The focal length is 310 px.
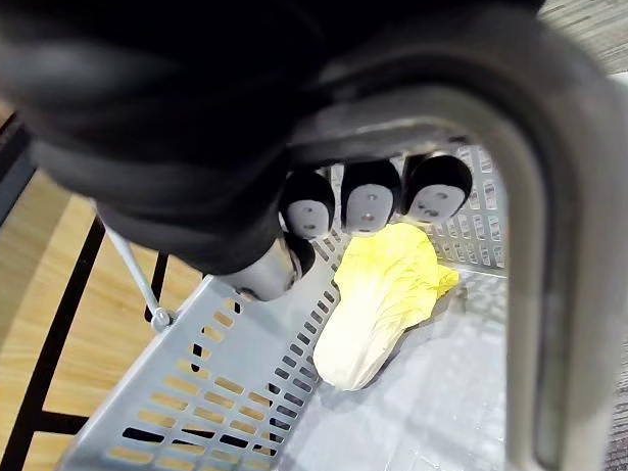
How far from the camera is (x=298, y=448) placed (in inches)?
10.45

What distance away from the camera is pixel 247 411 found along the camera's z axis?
0.753 feet

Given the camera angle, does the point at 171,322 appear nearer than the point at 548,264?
No

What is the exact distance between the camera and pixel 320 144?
68 mm

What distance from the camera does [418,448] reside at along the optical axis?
0.239 m

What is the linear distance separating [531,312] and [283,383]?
0.233 m

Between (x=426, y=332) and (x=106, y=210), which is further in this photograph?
(x=426, y=332)

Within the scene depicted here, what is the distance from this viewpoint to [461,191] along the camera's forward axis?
0.316 ft

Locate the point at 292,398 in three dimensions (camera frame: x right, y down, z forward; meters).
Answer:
(-0.019, 0.143, 0.264)

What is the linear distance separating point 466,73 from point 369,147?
2.4 cm

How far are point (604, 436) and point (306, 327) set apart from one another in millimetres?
224

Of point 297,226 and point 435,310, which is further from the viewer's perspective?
point 435,310

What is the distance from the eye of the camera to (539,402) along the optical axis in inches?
2.78

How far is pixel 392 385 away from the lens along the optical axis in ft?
0.878

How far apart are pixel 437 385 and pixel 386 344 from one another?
0.170 ft

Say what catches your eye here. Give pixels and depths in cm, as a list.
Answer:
- basket handle [538, 253]: 5.8 cm

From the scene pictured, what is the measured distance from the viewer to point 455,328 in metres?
0.274

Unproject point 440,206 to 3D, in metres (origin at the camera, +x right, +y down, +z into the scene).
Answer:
(0.043, -0.010, 0.104)
